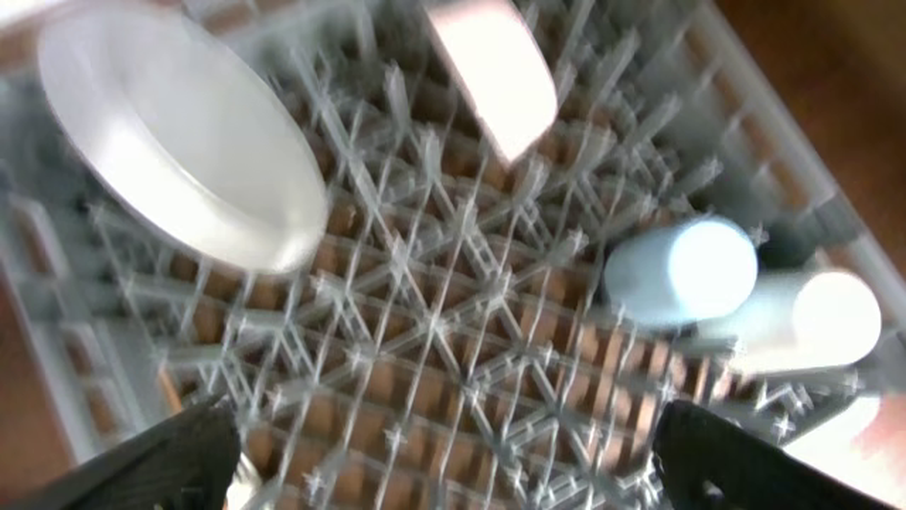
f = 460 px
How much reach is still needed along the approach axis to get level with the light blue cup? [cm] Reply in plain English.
Something like 18.1 cm.
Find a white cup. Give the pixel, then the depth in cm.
column 813, row 325, 28.2 cm
